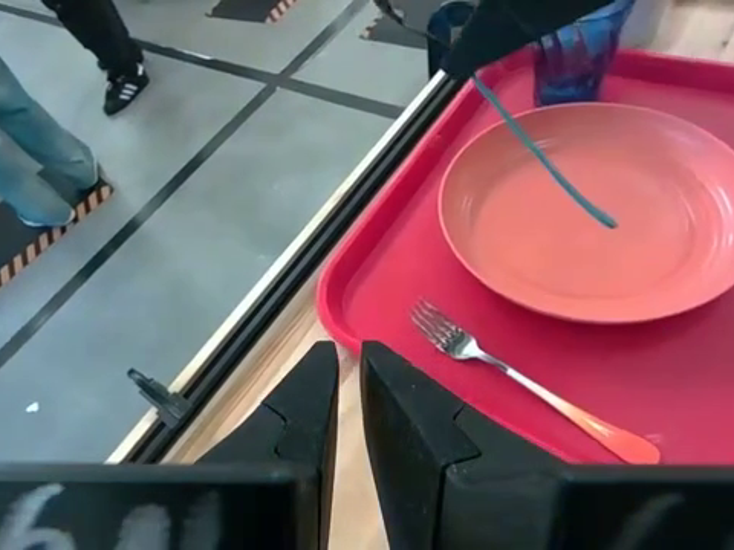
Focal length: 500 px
The approach depth from the fingertips to the plate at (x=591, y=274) is about 11.8 in.
The axial distance from the jaws to the fork at (x=448, y=336) is 11.2 in.
Seen from the gripper's frame, the fingertips reach the tray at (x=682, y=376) by moving 10.4 in right, 5.3 in down and 8.6 in forward.
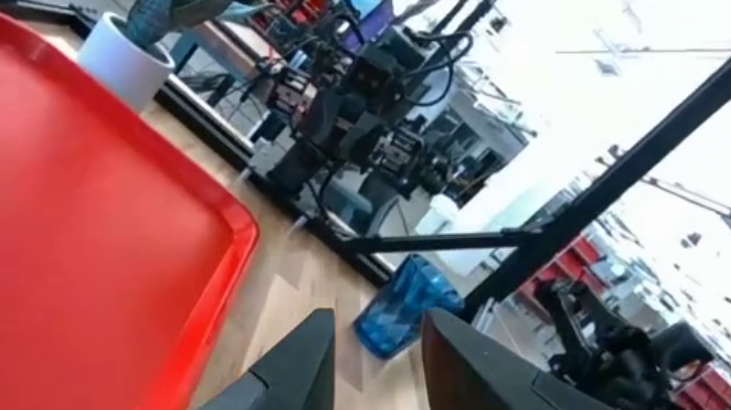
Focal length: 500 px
The approach depth from the fingertips to the tray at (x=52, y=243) is about 8.6 in.
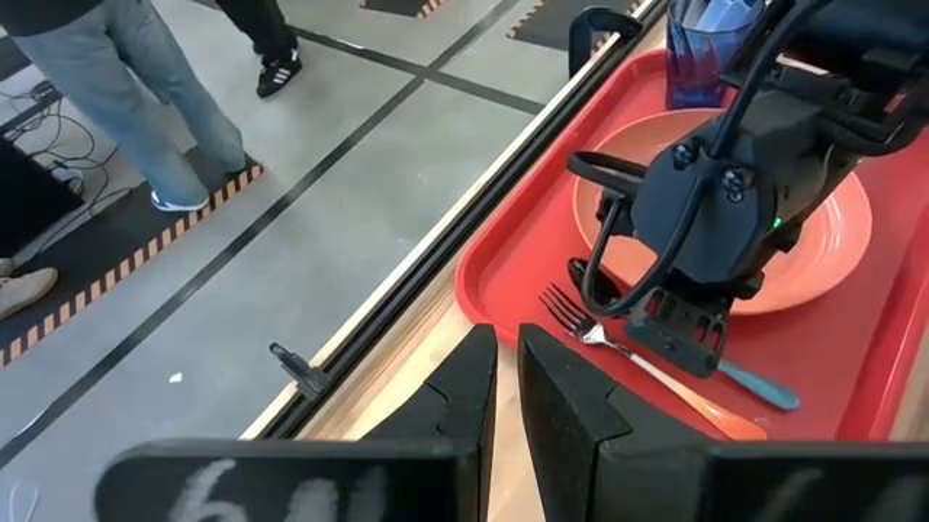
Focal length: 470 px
The approach depth from the fingertips to the fork at (x=578, y=324) is about 11.3 in.
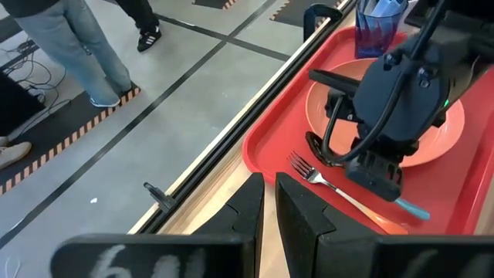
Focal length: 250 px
The approach depth from the fingertips to the tray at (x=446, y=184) is about 9.2 in.
